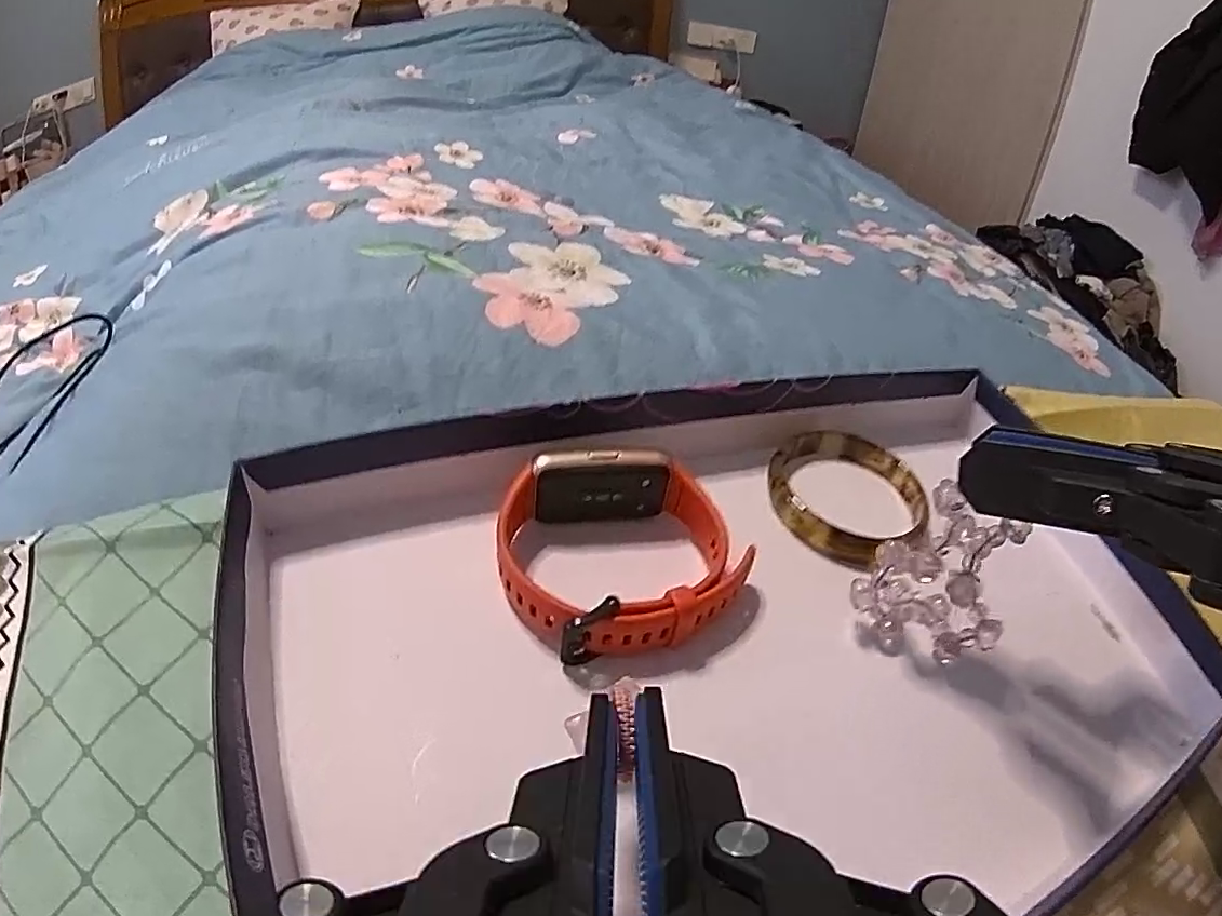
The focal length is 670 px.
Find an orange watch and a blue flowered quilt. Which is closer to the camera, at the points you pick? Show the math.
Orange watch: at (586, 485), depth ≈ 19.8 cm
Blue flowered quilt: at (345, 231), depth ≈ 43.9 cm
Depths: 19.8 < 43.9
Closer to the camera: orange watch
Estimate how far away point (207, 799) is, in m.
0.133
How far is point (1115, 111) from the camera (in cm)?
112.7
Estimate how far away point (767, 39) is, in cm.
182.7
